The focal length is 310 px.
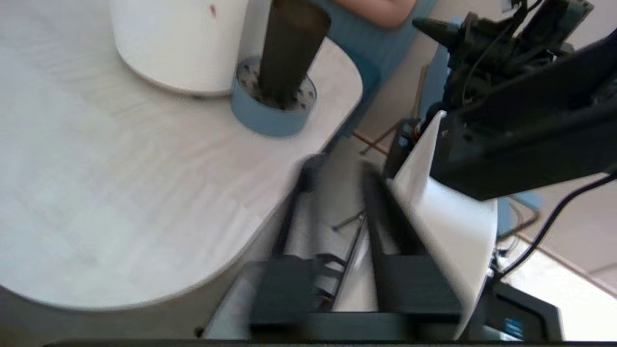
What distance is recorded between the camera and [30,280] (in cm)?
27.3

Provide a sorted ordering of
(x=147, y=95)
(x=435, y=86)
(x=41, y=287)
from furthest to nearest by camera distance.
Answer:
(x=435, y=86) → (x=147, y=95) → (x=41, y=287)

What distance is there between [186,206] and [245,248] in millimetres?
85

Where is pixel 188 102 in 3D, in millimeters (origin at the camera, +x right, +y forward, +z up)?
(-183, 473, 115)

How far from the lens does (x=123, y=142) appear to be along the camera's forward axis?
39.4cm

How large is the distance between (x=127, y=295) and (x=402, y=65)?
125.3 cm

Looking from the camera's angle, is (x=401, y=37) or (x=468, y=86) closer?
(x=468, y=86)

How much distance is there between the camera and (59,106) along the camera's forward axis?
1.298 ft

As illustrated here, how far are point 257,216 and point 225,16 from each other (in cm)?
23.9

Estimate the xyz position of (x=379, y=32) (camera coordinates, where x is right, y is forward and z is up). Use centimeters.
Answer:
(26.4, 118.0, 55.0)

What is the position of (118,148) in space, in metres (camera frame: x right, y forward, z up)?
(-0.236, 0.386, 0.037)

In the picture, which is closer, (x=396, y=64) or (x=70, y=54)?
(x=70, y=54)

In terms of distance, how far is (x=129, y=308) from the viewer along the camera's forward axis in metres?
0.29

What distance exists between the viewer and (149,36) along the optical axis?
0.38m

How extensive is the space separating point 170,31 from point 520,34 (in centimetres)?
47.3

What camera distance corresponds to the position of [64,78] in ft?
1.40

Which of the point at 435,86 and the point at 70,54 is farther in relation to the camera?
the point at 435,86

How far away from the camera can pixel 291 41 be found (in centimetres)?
36.7

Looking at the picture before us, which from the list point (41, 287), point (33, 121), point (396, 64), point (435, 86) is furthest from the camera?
point (396, 64)

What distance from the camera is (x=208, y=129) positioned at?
45.2cm

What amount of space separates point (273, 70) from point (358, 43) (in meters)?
0.95

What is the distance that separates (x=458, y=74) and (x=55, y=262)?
569mm

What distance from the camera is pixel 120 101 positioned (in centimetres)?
43.4
